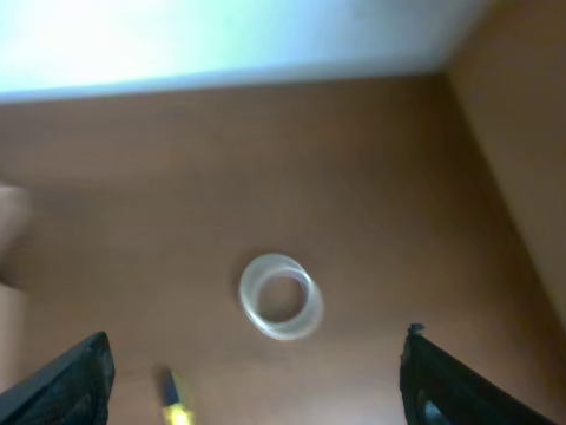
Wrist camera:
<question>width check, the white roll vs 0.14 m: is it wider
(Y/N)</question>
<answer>N</answer>
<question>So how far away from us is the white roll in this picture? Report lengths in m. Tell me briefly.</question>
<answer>Roughly 0.500 m from the viewpoint.</answer>
